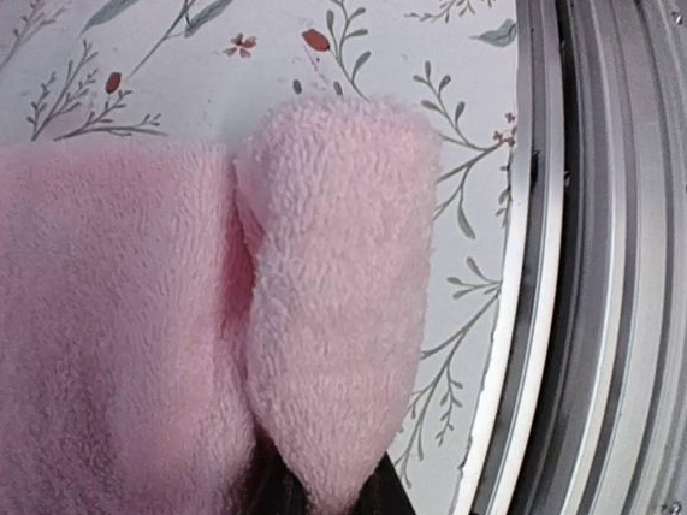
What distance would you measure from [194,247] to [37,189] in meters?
0.058

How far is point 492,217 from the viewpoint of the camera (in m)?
0.128

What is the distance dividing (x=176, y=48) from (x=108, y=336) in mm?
94

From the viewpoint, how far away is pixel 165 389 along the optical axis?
0.092 m

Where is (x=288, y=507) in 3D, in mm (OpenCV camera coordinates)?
(-10, 45, 64)

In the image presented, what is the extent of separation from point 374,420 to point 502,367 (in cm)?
6.5

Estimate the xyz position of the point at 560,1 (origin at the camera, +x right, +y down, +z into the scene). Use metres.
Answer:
(0.117, -0.135, 0.169)

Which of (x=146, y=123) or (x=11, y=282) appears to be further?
(x=146, y=123)

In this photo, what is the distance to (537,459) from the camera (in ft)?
0.434

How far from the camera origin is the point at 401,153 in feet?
0.271

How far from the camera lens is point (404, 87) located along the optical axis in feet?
0.424

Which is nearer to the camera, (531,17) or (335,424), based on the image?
(335,424)

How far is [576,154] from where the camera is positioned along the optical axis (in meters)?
0.153

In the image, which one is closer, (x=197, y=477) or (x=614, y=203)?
(x=197, y=477)

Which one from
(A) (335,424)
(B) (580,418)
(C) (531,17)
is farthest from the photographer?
(C) (531,17)

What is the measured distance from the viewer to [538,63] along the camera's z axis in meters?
0.158

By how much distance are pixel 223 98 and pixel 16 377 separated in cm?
10.7

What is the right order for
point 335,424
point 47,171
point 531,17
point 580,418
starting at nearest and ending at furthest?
point 335,424 → point 47,171 → point 580,418 → point 531,17

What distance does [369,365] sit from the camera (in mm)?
80

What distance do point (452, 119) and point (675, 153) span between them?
0.129 m

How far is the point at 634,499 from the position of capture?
0.125m

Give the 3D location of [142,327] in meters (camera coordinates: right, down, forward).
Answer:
(-0.051, 0.018, 0.095)

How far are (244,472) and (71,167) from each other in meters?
0.097
